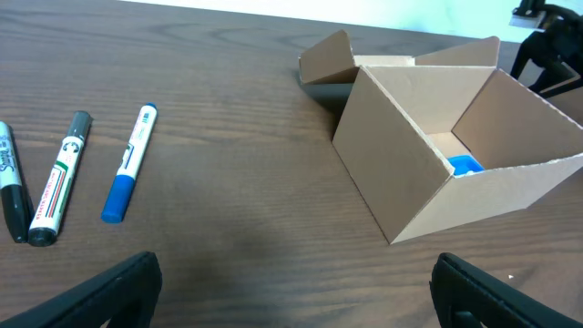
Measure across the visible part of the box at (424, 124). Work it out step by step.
Physical size ≈ 21.4 cm
Opposite edges: (336, 148), (537, 95)
Size in the image = √((537 - 336)² + (148 - 95)²) = 208 px
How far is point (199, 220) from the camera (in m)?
0.25
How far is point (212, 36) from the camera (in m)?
0.47
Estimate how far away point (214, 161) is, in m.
0.29
